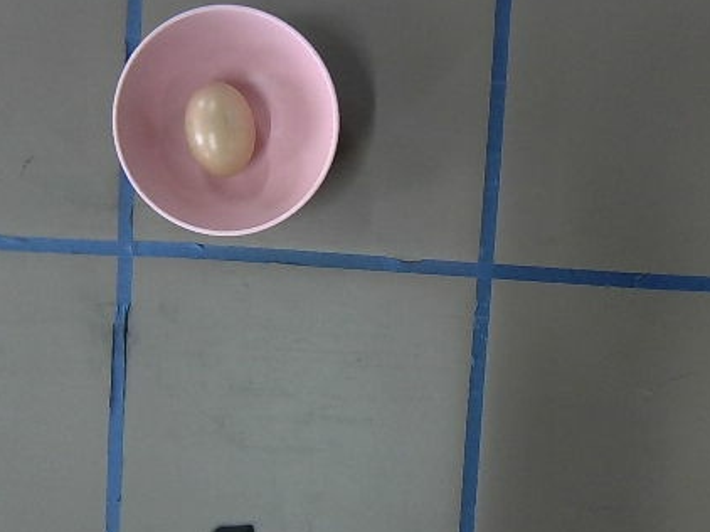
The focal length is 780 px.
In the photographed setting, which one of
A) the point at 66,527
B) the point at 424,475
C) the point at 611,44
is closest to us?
the point at 611,44

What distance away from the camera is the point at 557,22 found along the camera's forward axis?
0.489 m

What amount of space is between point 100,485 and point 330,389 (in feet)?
0.567

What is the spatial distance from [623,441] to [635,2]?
0.285 m

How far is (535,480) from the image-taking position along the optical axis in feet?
1.670

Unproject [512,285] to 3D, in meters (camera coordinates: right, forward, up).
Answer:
(0.103, 0.504, -0.013)

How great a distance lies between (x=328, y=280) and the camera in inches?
20.52

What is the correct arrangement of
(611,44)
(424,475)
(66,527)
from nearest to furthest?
(611,44)
(424,475)
(66,527)

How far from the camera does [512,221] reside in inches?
19.72

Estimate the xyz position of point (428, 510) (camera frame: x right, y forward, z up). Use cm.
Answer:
(4.9, 52.1, -16.4)

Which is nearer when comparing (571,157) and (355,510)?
(571,157)

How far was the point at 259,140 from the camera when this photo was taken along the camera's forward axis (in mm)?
516

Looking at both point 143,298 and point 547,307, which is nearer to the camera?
point 547,307

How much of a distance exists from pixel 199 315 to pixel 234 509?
0.134 meters

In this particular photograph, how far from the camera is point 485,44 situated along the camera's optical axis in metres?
0.497

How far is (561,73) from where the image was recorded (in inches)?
19.32

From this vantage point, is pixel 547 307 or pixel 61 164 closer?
pixel 547 307

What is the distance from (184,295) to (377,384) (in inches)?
5.62

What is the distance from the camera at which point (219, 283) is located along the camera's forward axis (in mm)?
532

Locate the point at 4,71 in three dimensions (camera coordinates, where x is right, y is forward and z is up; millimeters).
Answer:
(-233, 543, 130)

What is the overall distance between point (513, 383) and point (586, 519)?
0.103m

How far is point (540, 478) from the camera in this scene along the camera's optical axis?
1.668ft

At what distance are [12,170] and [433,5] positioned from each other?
302mm
